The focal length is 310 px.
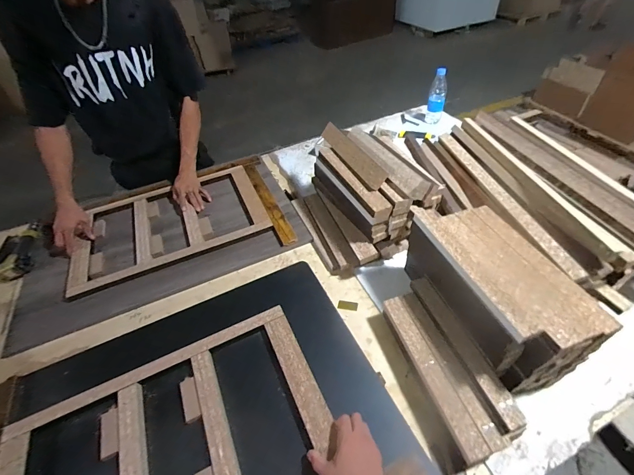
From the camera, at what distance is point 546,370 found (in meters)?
0.554

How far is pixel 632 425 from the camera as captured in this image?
116.5 cm

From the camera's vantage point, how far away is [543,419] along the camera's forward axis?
58.1cm

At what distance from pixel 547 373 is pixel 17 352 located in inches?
44.97

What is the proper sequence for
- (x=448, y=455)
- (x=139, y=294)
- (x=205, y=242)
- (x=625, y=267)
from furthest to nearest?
(x=205, y=242), (x=139, y=294), (x=625, y=267), (x=448, y=455)

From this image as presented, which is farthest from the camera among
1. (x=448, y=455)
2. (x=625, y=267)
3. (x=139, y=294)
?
(x=139, y=294)

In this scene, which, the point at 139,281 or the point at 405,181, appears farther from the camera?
the point at 139,281

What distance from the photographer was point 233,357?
669mm

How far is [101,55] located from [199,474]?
43.26 inches

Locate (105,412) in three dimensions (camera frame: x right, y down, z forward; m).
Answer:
(-0.411, 0.342, 0.613)

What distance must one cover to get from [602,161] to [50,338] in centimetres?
277.1

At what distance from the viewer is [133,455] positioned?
1.837 feet

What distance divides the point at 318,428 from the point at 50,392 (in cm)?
56.3

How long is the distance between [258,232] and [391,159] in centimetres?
43.3

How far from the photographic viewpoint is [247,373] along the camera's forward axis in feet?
2.107

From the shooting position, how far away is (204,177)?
3.665ft

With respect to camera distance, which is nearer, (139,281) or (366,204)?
(366,204)

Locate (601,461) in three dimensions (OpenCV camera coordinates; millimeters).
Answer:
(1046, 826, 1157)

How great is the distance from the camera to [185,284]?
85.4 cm

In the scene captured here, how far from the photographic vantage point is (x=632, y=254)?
621 millimetres

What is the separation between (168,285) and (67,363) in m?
0.263

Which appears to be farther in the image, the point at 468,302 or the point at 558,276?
the point at 468,302

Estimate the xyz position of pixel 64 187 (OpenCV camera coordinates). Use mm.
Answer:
(-830, -164, 1037)
